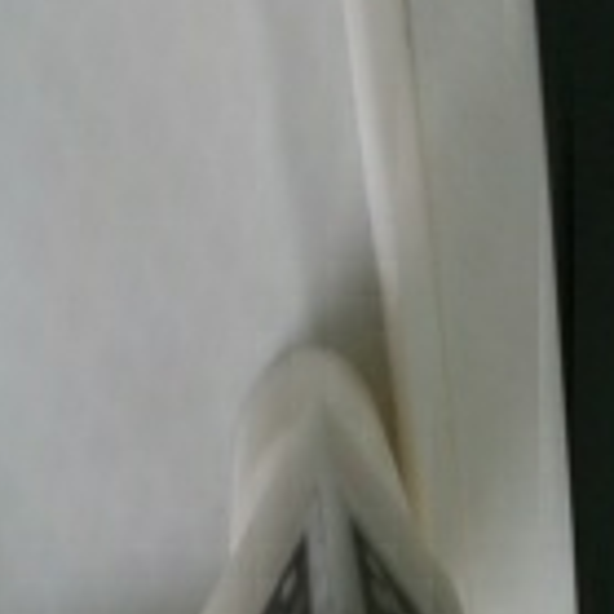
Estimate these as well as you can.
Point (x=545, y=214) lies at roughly 11.9 cm from the camera.
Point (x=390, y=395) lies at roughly 14.5 cm from the camera.
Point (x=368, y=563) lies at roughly 8.8 cm from the camera.
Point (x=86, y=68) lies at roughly 13.3 cm from the camera.
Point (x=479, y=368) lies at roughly 12.2 cm from the camera.
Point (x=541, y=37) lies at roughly 14.3 cm from the camera.
